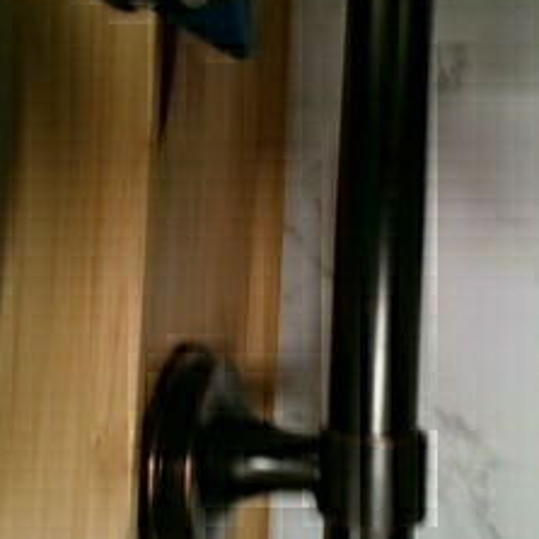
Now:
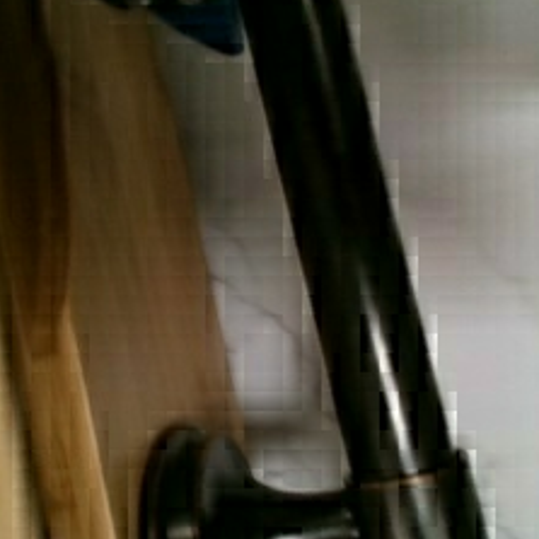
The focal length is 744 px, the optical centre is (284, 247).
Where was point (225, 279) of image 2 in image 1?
[299, 234]
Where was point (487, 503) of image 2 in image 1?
[477, 496]
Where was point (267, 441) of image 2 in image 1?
[296, 386]
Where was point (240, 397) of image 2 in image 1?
[283, 342]
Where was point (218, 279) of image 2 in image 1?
[292, 232]
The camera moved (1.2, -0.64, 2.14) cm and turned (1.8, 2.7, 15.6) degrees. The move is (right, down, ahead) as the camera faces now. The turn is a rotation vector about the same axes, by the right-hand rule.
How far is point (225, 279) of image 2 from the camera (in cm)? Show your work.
Same point in image 1: (299, 234)
Lens distortion: small
Without the rotation = (299, 234) rotated by (-1.8, -2.7, -15.6) degrees = (263, 258)
Disparity in x = 263 - 225 = 38 px
Pixels from centre = 263 - 284 = -21 px
Depth = (focal length · move right - pixels from centre · move ahead) / disparity = (744 · 1.2 - (-21) · 2.14) / 38 = (892.8 - (-44.94)) / 38 = 937.74 / 38 = 24.7 cm
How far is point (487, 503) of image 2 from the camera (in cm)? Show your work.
Same point in image 1: (477, 496)
Lens distortion: small
Without the rotation = (477, 496) rotated by (-1.8, -2.7, -15.6) degrees = (505, 462)
Disparity in y = 462 - 503 = -41 px
Pixels from centre = 462 - 247 = 215 px
Depth = (focal length · move down - pixels from centre · move ahead) / disparity = (744 · (-0.64) - 215 · 2.14) / (-41) = (-476.16 - 460.1) / (-41) = -936.26 / (-41) = 22.8 cm
